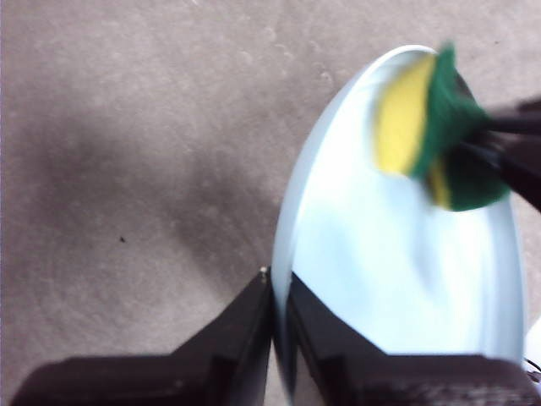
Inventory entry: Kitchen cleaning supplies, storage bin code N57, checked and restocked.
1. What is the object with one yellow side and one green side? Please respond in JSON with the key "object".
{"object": "sponge"}
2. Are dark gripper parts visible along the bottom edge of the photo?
Yes, dark gripper parts are visible along the bottom edge.
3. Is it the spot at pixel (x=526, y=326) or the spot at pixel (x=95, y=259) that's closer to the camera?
The spot at pixel (x=526, y=326)
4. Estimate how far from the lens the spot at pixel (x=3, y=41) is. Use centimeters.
Roughly 28.4cm
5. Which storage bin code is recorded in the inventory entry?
N57
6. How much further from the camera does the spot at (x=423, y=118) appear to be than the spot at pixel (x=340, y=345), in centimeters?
Roughly 9.2cm
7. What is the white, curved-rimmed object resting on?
A brownish-grey speckled surface
